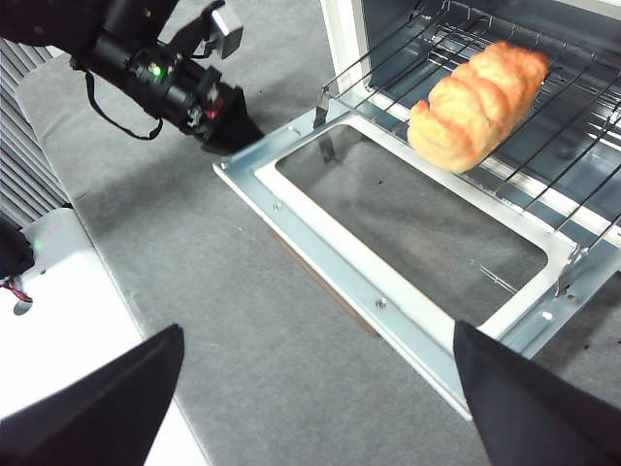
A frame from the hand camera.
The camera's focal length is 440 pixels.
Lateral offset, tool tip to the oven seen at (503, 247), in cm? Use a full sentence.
The side offset from the fingertips to the oven seen at (503, 247) works out to 15.1 cm right.
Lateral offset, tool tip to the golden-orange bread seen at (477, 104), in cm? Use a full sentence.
The side offset from the fingertips to the golden-orange bread seen at (477, 104) works out to 10.5 cm right.
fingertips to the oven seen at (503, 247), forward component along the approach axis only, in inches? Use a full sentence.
Moving straight along its axis, the tool tip reaches the level of the oven seen at (503, 247) after 8.9 in.
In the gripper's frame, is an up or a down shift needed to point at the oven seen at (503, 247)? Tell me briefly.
You'd move down.
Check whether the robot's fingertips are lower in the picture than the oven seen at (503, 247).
Yes.
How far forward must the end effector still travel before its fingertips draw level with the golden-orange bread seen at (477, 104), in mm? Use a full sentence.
The forward offset of the golden-orange bread seen at (477, 104) from the gripper's fingertips along the approach axis is 197 mm.
